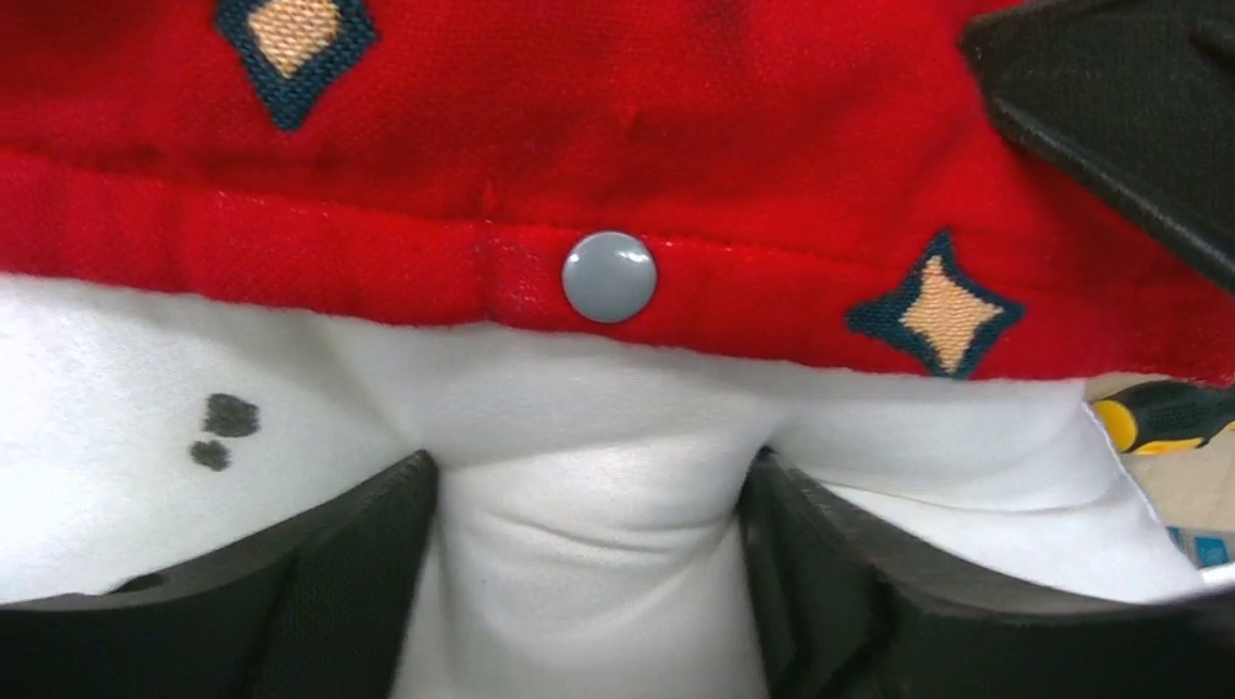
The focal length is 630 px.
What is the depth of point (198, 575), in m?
0.07
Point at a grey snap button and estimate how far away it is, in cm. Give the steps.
Position in the image: (609, 278)
Endpoints: (562, 277), (657, 277)
Apparent size = 657 - 562 = 95 px
Real size ~ 1.5 cm
Depth = focal length * real size / apparent size = 630 * 1.5 / 95 = 9.9 cm
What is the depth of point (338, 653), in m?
0.09
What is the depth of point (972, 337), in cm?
11.2
